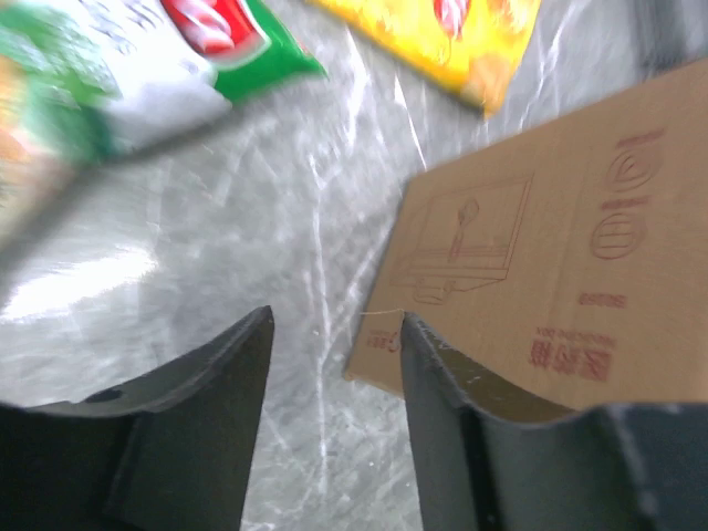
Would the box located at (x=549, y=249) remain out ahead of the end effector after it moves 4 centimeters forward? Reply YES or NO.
YES

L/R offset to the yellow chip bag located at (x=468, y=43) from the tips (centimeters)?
right: 11.0 centimeters

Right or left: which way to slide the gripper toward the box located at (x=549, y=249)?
right

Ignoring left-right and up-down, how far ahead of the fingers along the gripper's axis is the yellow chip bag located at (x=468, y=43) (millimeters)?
341 millimeters

